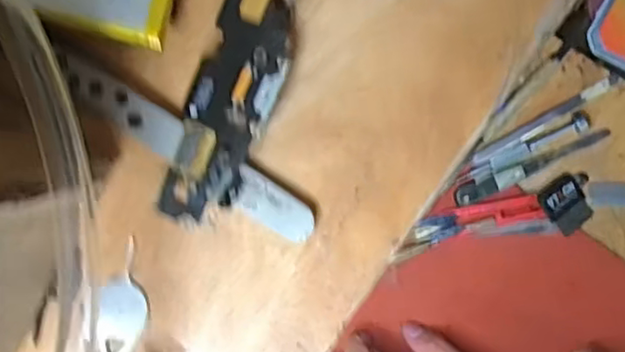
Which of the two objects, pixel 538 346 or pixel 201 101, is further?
pixel 538 346

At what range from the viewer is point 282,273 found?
0.501 feet

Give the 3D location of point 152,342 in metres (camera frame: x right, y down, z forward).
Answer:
(-0.039, 0.041, 0.158)

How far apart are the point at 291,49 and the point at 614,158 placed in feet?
1.438

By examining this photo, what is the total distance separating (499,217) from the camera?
0.515 meters

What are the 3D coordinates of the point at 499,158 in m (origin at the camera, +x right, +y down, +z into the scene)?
(0.150, -0.014, 0.512)

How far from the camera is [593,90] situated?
0.509m

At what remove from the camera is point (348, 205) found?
0.150 meters

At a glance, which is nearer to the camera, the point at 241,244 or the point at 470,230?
the point at 241,244

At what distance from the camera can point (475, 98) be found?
145 mm

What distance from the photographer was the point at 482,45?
0.145 meters

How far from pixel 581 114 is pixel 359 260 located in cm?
41.8

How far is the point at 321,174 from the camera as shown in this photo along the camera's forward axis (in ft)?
0.492

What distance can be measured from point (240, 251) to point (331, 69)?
1.91 inches

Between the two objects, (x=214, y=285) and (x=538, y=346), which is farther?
(x=538, y=346)

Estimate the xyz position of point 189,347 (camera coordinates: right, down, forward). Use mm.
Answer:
(-30, 42, 157)

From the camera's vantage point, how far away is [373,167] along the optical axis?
14.8 centimetres

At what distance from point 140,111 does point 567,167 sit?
0.440m

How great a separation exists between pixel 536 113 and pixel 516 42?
396mm

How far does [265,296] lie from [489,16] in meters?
0.083

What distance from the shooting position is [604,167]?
51.4cm
